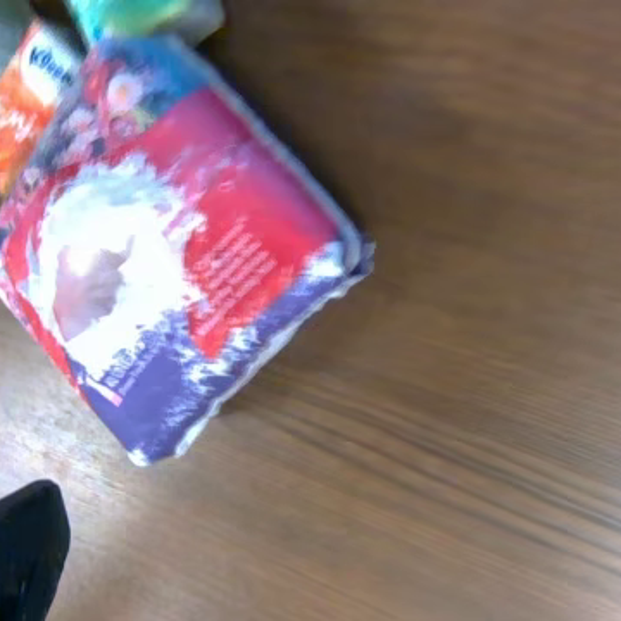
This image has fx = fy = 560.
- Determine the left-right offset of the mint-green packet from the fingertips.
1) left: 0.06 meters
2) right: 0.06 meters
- 1
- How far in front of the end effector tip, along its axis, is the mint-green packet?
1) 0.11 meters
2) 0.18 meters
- 2
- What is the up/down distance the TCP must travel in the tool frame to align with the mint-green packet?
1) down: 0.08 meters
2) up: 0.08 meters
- 2
